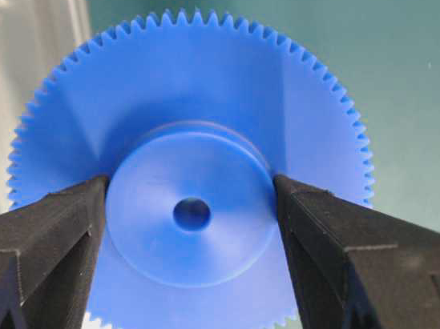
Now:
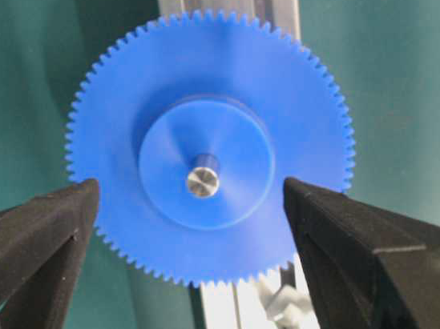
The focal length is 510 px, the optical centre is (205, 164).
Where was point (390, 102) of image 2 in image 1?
out of view
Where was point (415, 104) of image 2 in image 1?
out of view
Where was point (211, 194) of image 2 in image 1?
moved
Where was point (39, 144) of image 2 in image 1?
out of view
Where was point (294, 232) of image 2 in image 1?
on the gripper
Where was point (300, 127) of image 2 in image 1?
out of view
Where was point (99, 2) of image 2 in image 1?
out of view
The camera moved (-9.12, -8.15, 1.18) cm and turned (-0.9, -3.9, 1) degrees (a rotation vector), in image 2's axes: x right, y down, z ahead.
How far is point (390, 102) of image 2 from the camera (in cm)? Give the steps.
Same point in image 1: out of view, so can't triangulate
Estimated depth ≈ 25.6 cm
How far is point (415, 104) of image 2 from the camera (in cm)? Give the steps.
Same point in image 1: out of view, so can't triangulate
Estimated depth ≈ 25.6 cm
